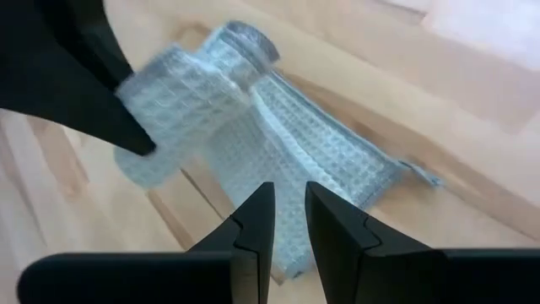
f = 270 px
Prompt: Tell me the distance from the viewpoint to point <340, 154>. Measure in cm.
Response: roughly 20.7cm

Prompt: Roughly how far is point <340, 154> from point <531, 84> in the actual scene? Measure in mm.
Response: roughly 127mm

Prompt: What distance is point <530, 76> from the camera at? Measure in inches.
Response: roughly 6.9in

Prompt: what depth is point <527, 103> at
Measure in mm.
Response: roughly 171mm

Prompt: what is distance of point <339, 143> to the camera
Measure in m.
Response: roughly 0.210m

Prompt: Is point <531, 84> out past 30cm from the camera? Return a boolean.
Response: false

